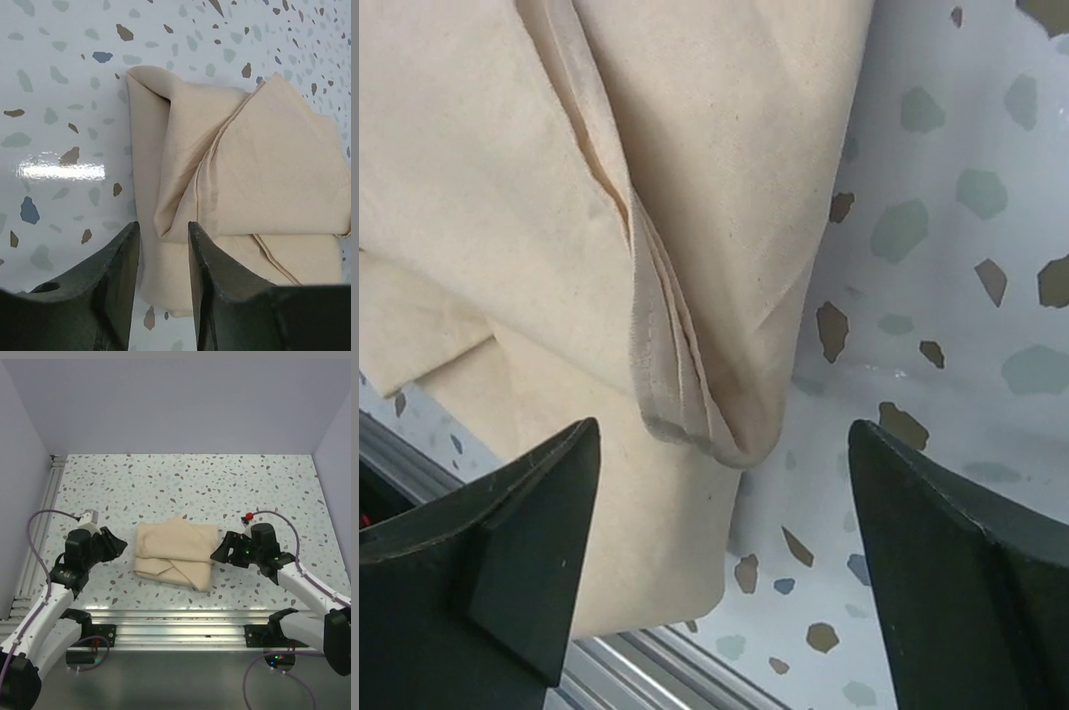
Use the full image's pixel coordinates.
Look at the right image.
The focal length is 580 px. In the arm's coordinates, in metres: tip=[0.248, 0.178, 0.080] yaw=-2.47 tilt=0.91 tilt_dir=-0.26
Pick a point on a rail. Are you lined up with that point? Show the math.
Rail: pixel (643, 673)
Going straight down, the gripper lands at: (761, 419)
Error right in the image ≈ -0.115 m
Error up in the image ≈ -0.173 m
Image right, in the arm's axes = (cos(yaw), sin(yaw)) = (cos(-2.47), sin(-2.47)) = (-0.783, -0.622)
Image up, in the arm's axes = (-sin(yaw), cos(yaw)) = (0.622, -0.783)
Move = error right × image right + error up × image up = -0.115 × (-0.783, -0.622) + (-0.173) × (0.622, -0.783) = (-0.018, 0.207) m
Goal = tip + move = (0.248, 0.178) + (-0.018, 0.207) = (0.230, 0.385) m
Distance to move = √((-0.018)² + 0.207²) = 0.208 m
Lined up (within 0.02 m)? 0.208 ≥ 0.02, so no
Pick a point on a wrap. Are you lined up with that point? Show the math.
Wrap: pixel (436, 178)
Going straight down, the gripper lands at: (761, 419)
Error right in the image ≈ -0.121 m
Error up in the image ≈ 0.072 m
Image right, in the arm's axes = (cos(yaw), sin(yaw)) = (cos(-2.47), sin(-2.47)) = (-0.783, -0.622)
Image up, in the arm's axes = (-sin(yaw), cos(yaw)) = (0.622, -0.783)
Move = error right × image right + error up × image up = -0.121 × (-0.783, -0.622) + 0.072 × (0.622, -0.783) = (0.140, 0.019) m
Goal = tip + move = (0.248, 0.178) + (0.140, 0.019) = (0.388, 0.197) m
Distance to move = √(0.140² + 0.019²) = 0.141 m
Lined up (within 0.02 m)? 0.141 ≥ 0.02, so no
